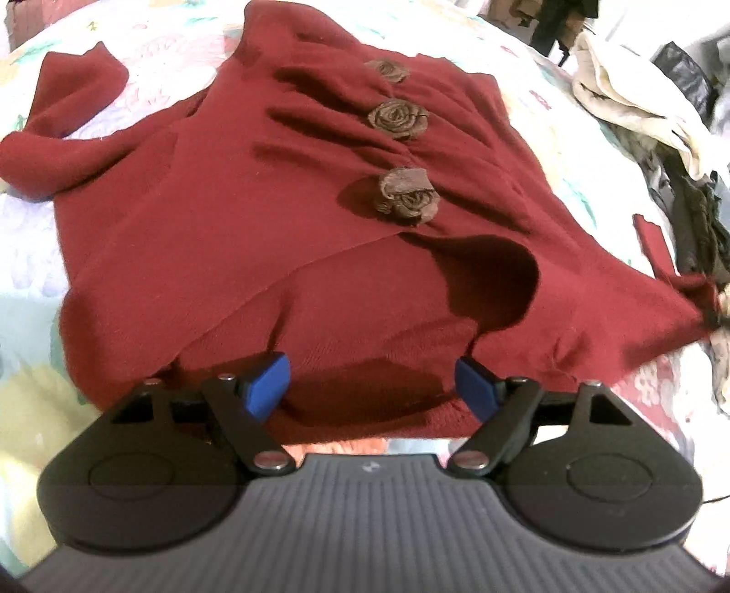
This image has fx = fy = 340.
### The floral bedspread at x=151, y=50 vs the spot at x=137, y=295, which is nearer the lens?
Should be the spot at x=137, y=295.

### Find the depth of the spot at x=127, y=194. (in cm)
Around 15.3 centimeters.

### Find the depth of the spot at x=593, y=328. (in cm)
Around 21.5 centimeters.

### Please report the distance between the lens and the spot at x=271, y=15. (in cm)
The depth is 23.7 centimeters.

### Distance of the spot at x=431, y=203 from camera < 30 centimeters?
yes

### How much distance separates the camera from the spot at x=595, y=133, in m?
Depth: 0.489 meters.

